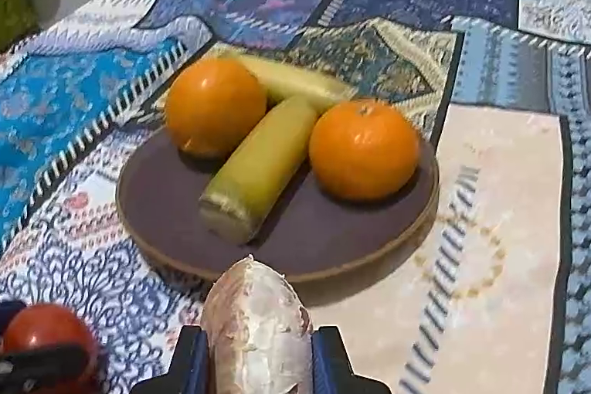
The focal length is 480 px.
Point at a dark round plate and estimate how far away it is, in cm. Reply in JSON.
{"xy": [313, 236], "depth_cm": 25.7}
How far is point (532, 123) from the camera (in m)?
0.30
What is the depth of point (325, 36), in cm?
43.9
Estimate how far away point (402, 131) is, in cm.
24.9
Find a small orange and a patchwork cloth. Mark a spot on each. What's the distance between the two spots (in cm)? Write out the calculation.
Small orange: pixel (365, 148), depth ≈ 24.7 cm
Patchwork cloth: pixel (548, 316), depth ≈ 20.5 cm
Gap across the image ≈ 12.5 cm
Depth gap = 24.7 − 20.5 = 4.2 cm
Total distance = √(gap across the image² + depth gap²) = √(12.5² + 4.2²) = 13.2 cm
